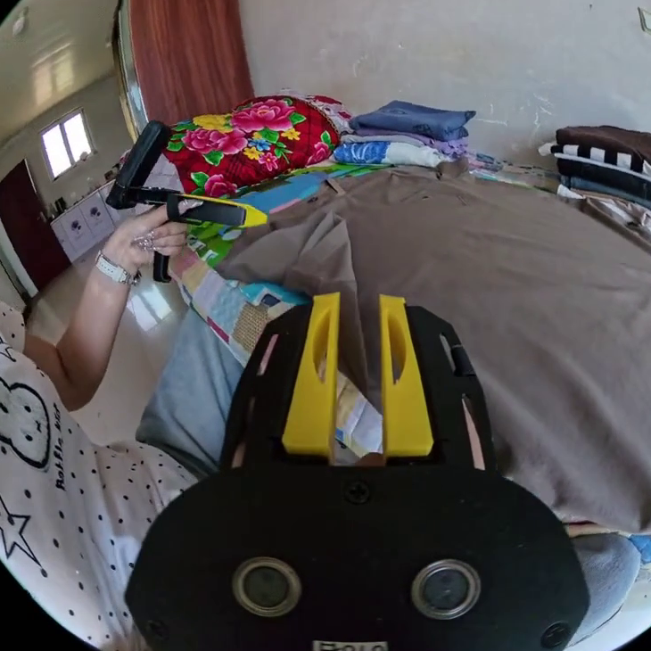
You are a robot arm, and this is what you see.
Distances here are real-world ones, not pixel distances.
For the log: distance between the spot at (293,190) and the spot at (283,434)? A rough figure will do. Approximately 78cm.
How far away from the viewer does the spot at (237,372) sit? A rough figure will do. Approximately 51cm.
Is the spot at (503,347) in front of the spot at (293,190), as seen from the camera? Yes.
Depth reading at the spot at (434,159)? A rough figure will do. Approximately 66cm.
